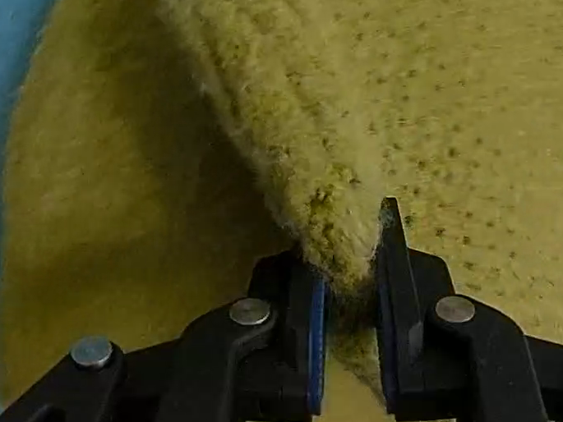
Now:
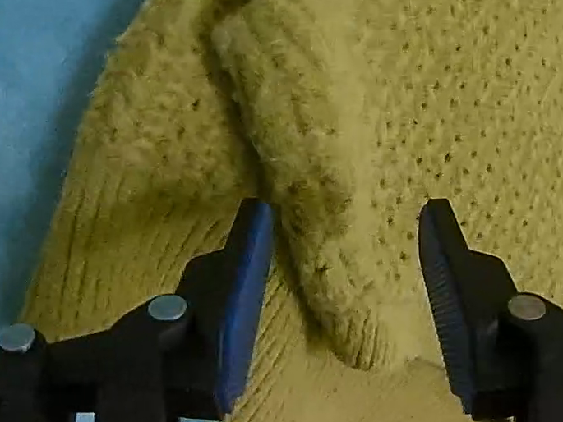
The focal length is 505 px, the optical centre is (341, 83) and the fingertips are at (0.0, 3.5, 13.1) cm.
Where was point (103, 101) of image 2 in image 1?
[17, 154]
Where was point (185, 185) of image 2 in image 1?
[110, 227]
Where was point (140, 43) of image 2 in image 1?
[39, 91]
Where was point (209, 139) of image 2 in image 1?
[122, 178]
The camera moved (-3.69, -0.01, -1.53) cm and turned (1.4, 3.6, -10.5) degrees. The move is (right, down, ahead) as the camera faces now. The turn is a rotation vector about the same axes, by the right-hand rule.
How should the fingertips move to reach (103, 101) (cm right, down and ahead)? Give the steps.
Match in image 1: (17, 154)
Lens distortion: too large to triangulate
Estimated depth ≈ 13.3 cm
Right of the camera ≈ -6.8 cm
Down from the camera ≈ 0.5 cm
From the fingertips = (right, down, depth) − fingertips = (-6.8, 0.5, 13.3) − (0.0, 3.5, 13.1) = (-6.8, -3.0, 0.2) cm
Would closing now pinch that exact spot? no
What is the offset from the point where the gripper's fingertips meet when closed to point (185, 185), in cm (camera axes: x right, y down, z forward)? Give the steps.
Match in image 1: (110, 227)
Lens distortion: too large to triangulate
Estimated depth ≈ 14.1 cm
Right of the camera ≈ -4.6 cm
Down from the camera ≈ 3.0 cm
From the fingertips = (right, down, depth) − fingertips = (-4.6, 3.0, 14.1) − (0.0, 3.5, 13.1) = (-4.6, -0.5, 1.0) cm
Would closing now pinch that exact spot? maybe
